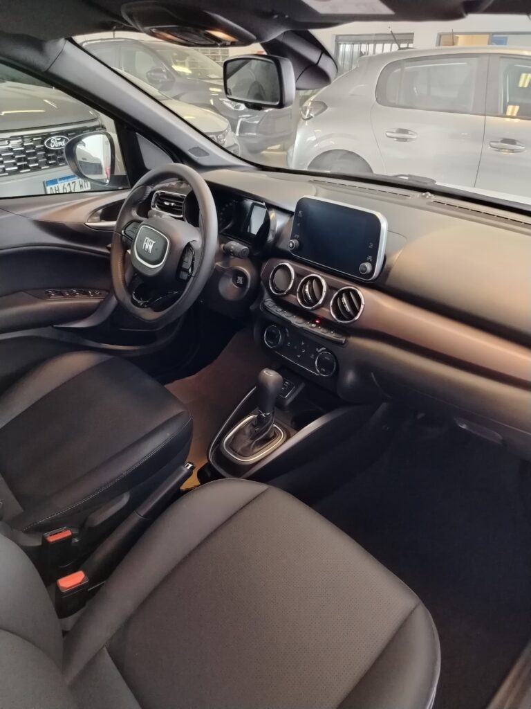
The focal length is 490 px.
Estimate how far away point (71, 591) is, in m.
0.738
